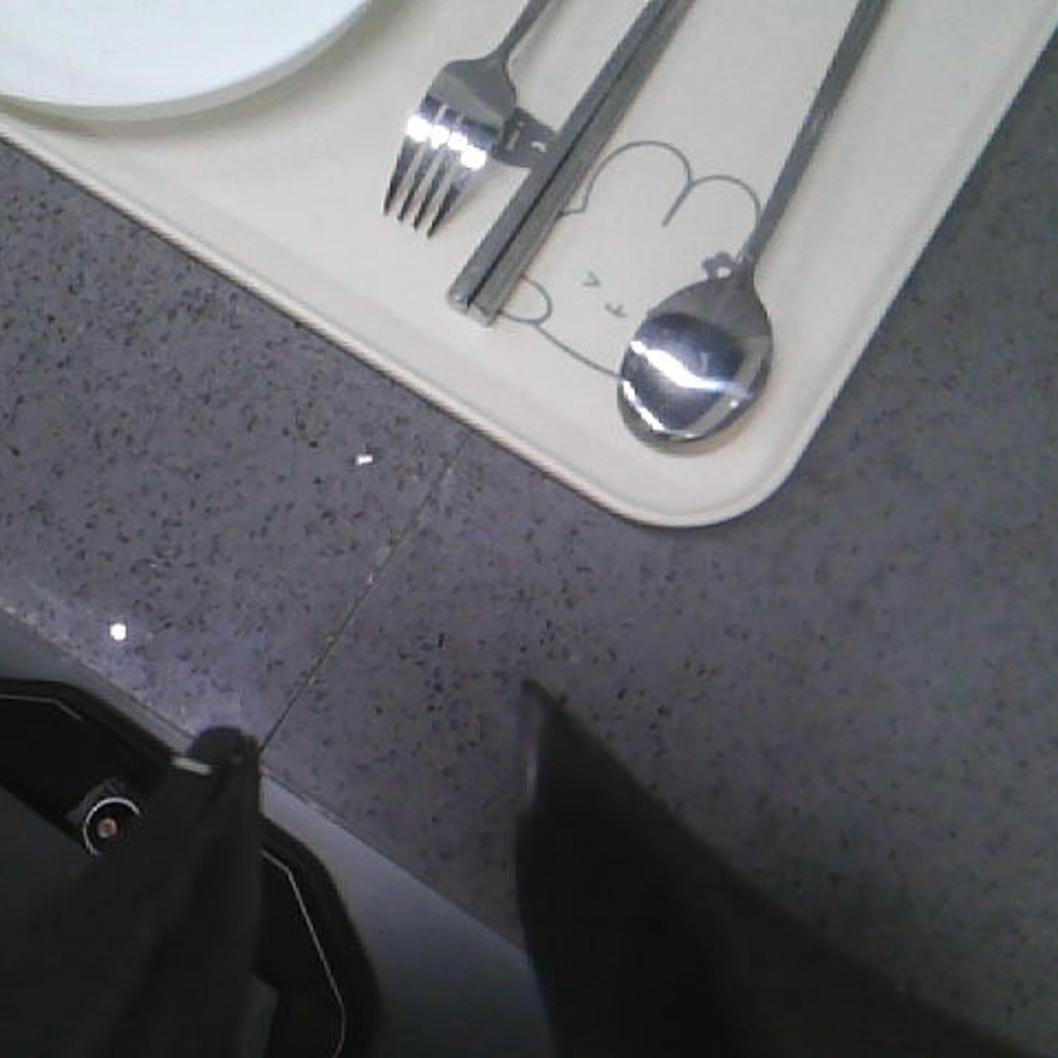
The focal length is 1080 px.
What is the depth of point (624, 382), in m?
0.296
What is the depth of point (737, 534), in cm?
28.7
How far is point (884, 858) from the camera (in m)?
0.266
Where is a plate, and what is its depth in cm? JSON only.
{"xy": [78, 56], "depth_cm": 32.2}
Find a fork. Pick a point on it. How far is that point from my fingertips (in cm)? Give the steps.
Where the fingertips would meet: pixel (400, 801), depth ≈ 11.7 cm
Fork: pixel (459, 122), depth ≈ 31.3 cm
Forward = object depth - fingertip depth = 31.3 - 11.7 = 19.6 cm
Right of the fingertips ≈ 2.2 cm
Down from the fingertips ≈ -14.1 cm
Straight-line distance = sqrt(forward^2 + right^2 + down^2) = sqrt(19.6^2 + 2.2^2 + (-14.1)^2) = 24.2 cm
